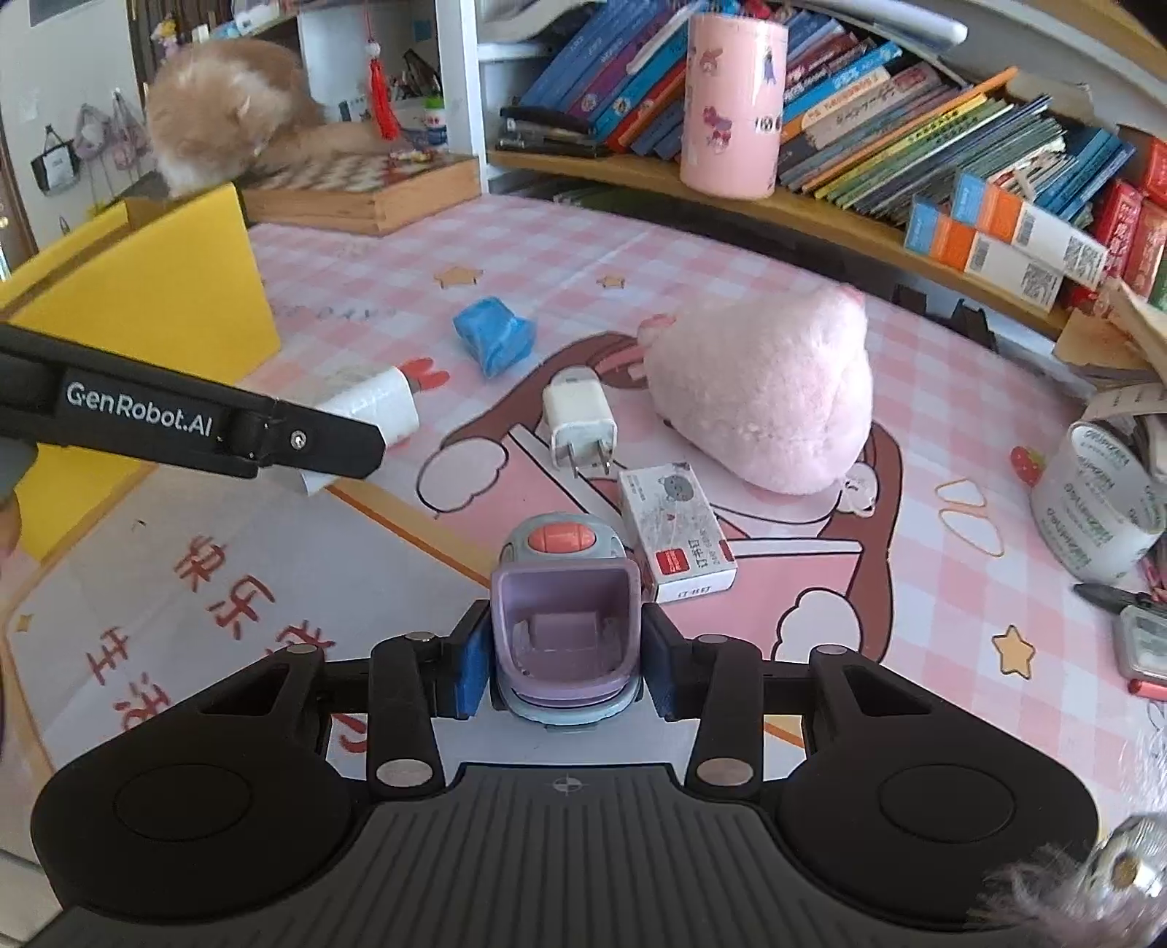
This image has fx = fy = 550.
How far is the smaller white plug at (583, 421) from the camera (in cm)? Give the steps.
True size ≈ 2.7 cm
Edge pixels: (548, 429), (612, 416)
Size in the image = √((612 − 548)² + (429 − 416)²) = 65 px
Distance = focal length × true size / size in the image = 550 × 2.7 / 65 = 22.8 cm
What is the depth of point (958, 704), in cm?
14.8
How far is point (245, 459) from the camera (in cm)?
10.9
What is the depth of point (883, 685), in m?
0.07
